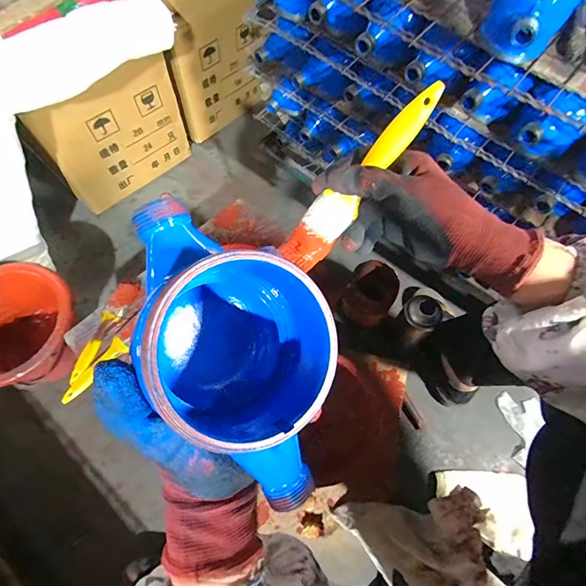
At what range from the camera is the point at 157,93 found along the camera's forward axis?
0.789 meters

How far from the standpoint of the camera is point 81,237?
2.894 feet

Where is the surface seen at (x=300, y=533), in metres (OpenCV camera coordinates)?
(0.013, 0.400, 0.623)

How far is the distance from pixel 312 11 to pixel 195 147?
22.29 inches

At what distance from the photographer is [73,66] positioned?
1.804 ft

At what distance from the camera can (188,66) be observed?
32.36 inches

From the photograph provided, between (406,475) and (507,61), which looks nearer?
(507,61)

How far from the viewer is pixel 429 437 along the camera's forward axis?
2.295 ft

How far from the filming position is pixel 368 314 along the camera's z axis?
74.7 centimetres

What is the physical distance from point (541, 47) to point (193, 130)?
0.774 m

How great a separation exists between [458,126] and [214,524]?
0.576m

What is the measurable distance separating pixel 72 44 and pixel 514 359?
683 millimetres

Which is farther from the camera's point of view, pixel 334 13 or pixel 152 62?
pixel 152 62

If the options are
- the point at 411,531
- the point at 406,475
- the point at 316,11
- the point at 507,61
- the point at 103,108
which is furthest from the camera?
the point at 103,108

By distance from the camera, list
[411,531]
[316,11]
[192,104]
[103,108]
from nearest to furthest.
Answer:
[316,11] < [411,531] < [103,108] < [192,104]

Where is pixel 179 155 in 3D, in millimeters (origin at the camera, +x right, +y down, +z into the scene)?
(-288, -351, 955)

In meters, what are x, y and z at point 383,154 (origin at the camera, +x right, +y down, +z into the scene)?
(0.073, -0.112, 0.303)

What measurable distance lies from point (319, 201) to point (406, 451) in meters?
0.542

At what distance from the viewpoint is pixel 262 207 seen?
37.92 inches

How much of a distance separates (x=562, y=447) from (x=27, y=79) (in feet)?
2.688

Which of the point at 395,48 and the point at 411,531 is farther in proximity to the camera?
the point at 411,531

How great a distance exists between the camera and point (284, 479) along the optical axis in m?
0.191

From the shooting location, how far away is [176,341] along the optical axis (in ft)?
0.651
